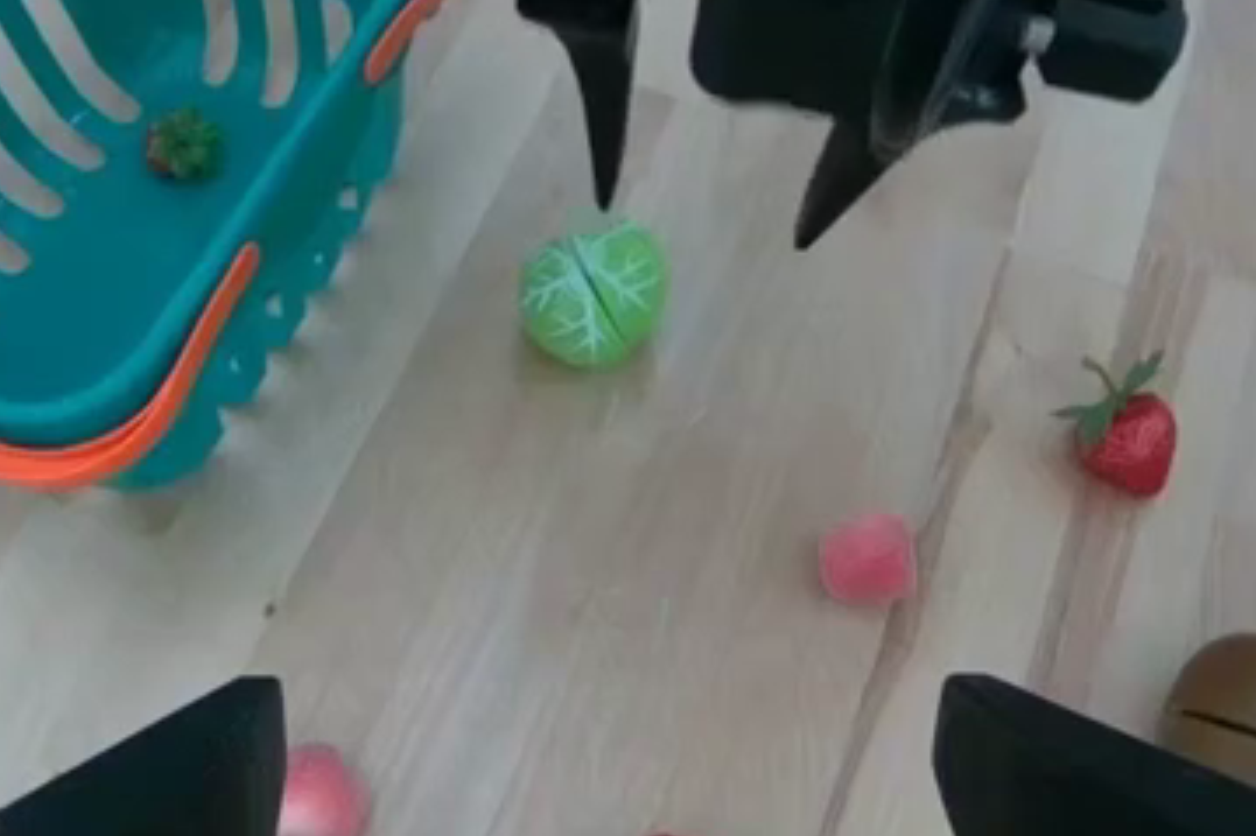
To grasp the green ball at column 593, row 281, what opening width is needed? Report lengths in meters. 0.048
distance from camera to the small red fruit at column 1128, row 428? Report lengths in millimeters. 371
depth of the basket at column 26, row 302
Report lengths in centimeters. 41.7
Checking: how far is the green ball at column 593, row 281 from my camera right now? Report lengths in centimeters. 37.6
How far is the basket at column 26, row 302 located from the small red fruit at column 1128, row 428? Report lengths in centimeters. 38.9
